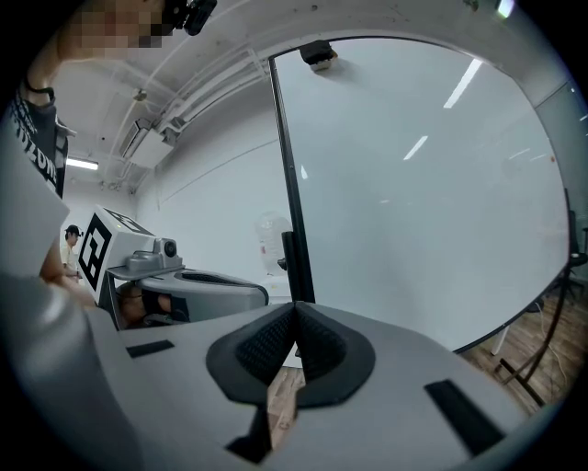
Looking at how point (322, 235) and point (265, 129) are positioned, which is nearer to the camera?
point (322, 235)

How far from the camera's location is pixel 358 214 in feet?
0.68

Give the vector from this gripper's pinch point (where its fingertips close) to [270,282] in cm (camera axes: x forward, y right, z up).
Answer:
(100.2, -20.5, -35.8)

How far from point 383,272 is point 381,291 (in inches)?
1.25

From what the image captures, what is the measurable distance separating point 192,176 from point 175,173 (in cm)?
64.3

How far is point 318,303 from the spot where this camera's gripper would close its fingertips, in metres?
0.15

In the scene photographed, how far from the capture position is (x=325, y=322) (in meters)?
0.08

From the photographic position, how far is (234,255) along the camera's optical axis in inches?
56.14

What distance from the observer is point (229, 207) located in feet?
4.75

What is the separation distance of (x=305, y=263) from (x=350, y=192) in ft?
0.46

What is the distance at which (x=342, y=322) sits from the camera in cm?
7.6

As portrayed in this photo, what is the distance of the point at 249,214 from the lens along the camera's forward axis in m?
1.37

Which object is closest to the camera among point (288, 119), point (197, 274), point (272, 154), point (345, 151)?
point (197, 274)

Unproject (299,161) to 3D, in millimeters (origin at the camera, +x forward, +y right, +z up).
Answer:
(236, 6, 132)

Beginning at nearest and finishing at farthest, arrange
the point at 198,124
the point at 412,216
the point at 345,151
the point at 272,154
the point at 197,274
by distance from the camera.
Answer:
the point at 197,274
the point at 412,216
the point at 345,151
the point at 272,154
the point at 198,124

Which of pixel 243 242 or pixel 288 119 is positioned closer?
pixel 288 119

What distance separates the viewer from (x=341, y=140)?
0.21 meters

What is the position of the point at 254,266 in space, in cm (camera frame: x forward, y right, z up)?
(135.5, -42.7, -33.2)

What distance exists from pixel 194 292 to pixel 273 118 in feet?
5.93

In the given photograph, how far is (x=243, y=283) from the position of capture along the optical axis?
0.405ft

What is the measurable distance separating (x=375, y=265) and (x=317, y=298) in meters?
0.11

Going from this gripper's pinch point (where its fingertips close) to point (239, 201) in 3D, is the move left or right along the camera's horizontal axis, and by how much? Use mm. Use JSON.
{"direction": "left", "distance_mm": 603}

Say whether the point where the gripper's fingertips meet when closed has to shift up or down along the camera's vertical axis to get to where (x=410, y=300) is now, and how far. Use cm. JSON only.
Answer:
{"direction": "down", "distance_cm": 5.9}

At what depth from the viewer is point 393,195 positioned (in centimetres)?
19.1

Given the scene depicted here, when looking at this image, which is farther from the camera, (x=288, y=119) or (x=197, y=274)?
(x=288, y=119)

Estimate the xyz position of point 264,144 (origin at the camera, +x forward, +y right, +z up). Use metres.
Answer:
(1.318, -0.342, 0.954)

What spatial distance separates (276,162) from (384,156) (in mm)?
1290
